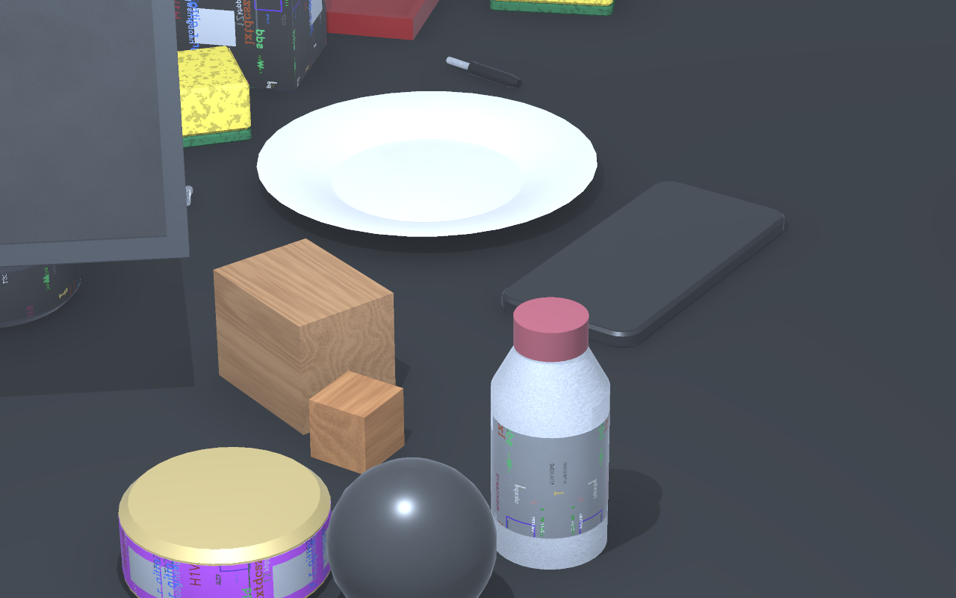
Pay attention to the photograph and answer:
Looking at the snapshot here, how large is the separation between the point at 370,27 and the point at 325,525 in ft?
1.88

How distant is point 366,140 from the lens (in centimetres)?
148.4

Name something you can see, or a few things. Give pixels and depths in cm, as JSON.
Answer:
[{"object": "phone", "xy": [650, 259], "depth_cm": 135.6}, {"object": "bottle", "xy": [550, 440], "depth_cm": 110.3}]

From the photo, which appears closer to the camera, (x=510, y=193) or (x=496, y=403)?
(x=496, y=403)

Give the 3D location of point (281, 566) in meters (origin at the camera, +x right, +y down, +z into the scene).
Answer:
(-0.077, 0.105, 1.091)

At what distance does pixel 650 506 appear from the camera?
3.850 feet

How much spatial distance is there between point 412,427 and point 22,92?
23.1 centimetres

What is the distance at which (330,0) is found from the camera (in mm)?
1668

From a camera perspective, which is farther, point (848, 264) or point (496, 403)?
point (848, 264)

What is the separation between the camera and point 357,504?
1.07 meters

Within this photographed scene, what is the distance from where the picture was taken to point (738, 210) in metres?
1.40

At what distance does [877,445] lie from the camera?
3.990ft

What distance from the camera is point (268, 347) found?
1.23m

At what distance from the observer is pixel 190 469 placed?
1134 mm

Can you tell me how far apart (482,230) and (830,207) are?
0.19m

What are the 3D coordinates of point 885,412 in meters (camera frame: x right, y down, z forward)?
(0.182, 0.051, 1.241)

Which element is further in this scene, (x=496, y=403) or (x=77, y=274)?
(x=77, y=274)
